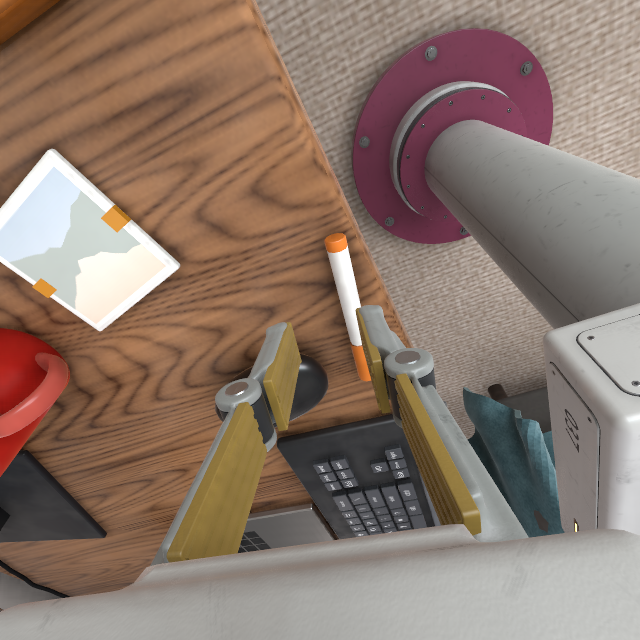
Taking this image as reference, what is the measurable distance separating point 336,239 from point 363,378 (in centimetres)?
12.7

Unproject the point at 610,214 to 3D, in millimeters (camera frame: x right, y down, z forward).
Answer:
(275, -100, 335)

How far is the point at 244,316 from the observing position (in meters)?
0.278

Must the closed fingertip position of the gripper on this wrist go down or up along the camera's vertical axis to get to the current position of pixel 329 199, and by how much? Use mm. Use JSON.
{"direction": "up", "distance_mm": 91}

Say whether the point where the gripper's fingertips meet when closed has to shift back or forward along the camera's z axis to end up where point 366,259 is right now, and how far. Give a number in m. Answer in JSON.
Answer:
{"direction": "forward", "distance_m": 0.080}

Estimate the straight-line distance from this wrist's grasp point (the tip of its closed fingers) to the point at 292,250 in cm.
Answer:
9.9

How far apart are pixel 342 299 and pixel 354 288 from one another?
0.039 ft

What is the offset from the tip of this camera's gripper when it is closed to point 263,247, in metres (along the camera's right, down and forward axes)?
(-0.043, -0.065, 0.071)

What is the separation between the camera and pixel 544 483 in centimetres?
97.2

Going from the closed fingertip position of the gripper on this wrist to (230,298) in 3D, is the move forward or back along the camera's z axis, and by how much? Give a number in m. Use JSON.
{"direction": "forward", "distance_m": 0.096}

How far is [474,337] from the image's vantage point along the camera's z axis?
4.202 ft

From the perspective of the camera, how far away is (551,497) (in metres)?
0.951

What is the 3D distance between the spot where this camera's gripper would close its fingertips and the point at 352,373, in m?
0.149

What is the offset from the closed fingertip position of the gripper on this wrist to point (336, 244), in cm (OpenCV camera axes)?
(0.7, -6.3, 5.5)

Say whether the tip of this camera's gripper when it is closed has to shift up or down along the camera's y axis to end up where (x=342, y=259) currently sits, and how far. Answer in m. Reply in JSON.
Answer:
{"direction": "up", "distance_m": 0.055}

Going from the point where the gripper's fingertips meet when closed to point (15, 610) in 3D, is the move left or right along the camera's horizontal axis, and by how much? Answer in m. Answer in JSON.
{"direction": "left", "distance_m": 0.048}

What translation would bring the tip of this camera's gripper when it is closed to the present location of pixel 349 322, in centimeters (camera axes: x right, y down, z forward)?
(1.8, -1.3, 9.3)

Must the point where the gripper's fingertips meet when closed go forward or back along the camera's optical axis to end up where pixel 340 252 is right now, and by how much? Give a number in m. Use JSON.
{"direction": "forward", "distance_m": 0.058}

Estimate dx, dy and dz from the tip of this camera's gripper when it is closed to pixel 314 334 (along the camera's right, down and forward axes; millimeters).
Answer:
(-8, -3, 117)
